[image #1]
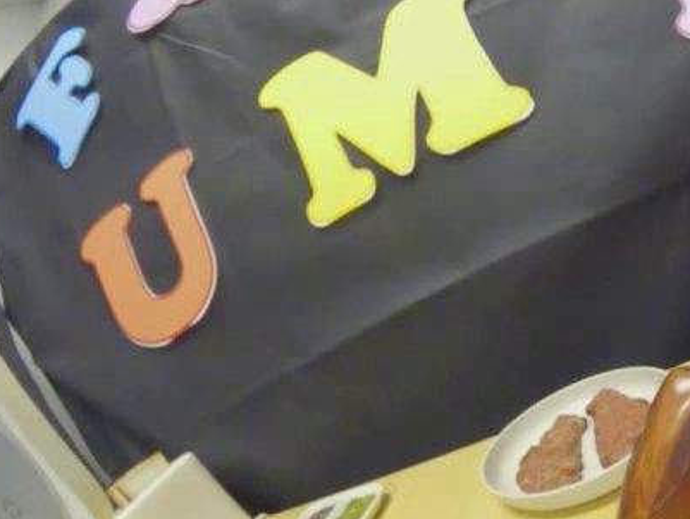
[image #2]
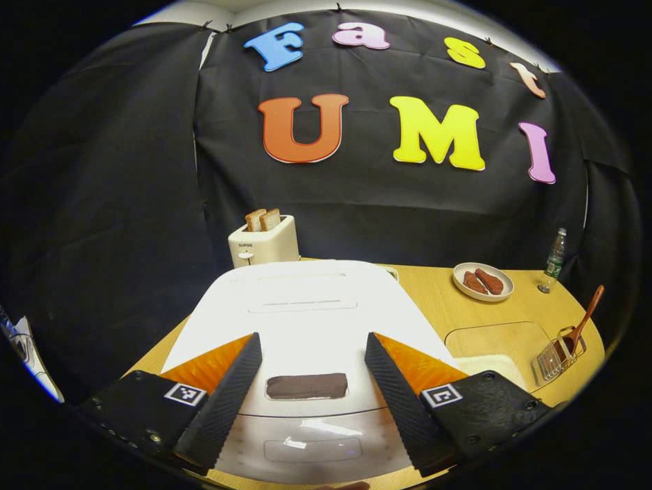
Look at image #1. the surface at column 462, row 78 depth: 26.9 inches
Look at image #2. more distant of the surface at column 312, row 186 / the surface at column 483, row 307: the surface at column 312, row 186
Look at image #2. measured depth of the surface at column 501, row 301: 16.3 inches
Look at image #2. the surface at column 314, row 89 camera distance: 23.3 inches
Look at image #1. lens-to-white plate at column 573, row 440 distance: 17.3 inches
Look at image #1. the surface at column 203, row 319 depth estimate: 34.2 inches
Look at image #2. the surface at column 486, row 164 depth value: 22.9 inches
